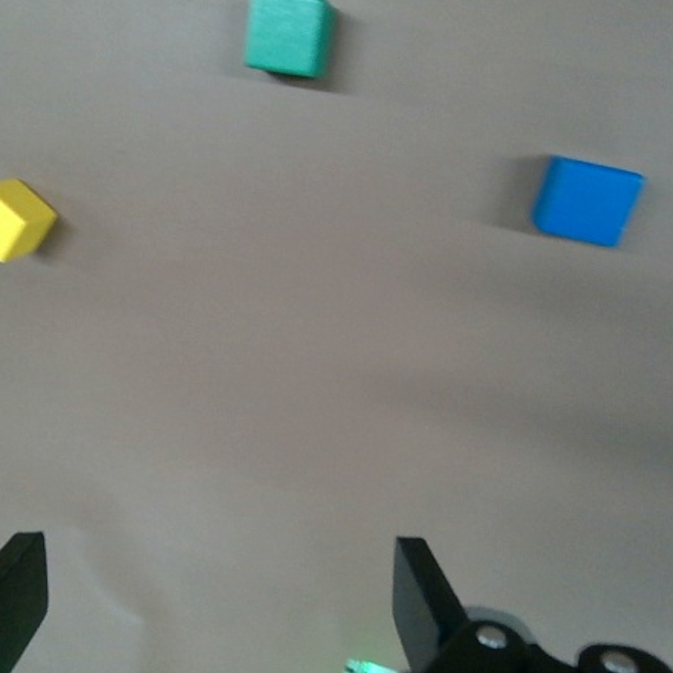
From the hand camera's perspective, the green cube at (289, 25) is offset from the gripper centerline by 240 millimeters up.
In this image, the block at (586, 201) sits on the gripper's right.
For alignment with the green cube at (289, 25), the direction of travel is right.
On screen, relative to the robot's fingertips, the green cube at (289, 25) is higher.
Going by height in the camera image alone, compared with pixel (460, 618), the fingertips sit higher.
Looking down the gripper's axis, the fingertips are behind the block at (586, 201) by 243 millimeters.
